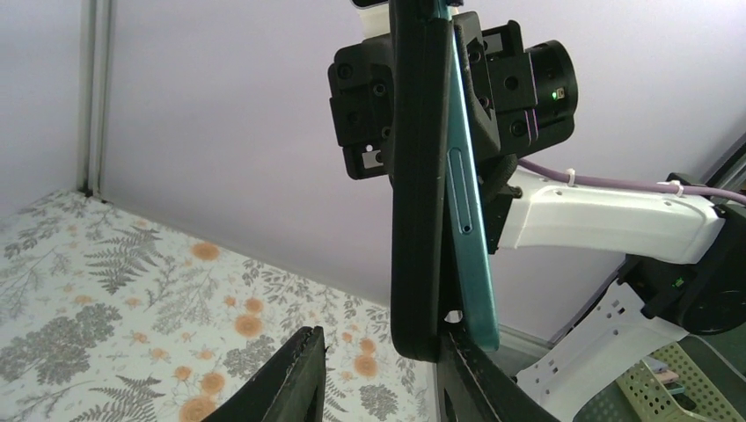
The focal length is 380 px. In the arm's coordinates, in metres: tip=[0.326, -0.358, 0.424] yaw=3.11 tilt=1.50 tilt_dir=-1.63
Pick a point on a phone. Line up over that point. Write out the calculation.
Phone: at (462, 185)
Spot straight below the gripper: (381, 347)
Gap right in the image ≈ 0.002 m
Gap up in the image ≈ 0.012 m
Image right, in the arm's axes = (cos(yaw), sin(yaw)) = (cos(3.11), sin(3.11)) = (-1.000, 0.032)
Image up, in the arm's axes = (-sin(yaw), cos(yaw)) = (-0.032, -1.000)
Move = gap right × image right + gap up × image up = 0.002 × (-1.000, 0.032) + 0.012 × (-0.032, -1.000) = (-0.002, -0.012) m
New position = tip + move = (0.326, -0.358) + (-0.002, -0.012) = (0.324, -0.370) m
Distance to move = √((-0.002)² + (-0.012)²) = 0.012 m
Lined up before moving (within 0.02 m)? 0.012 < 0.02, so yes
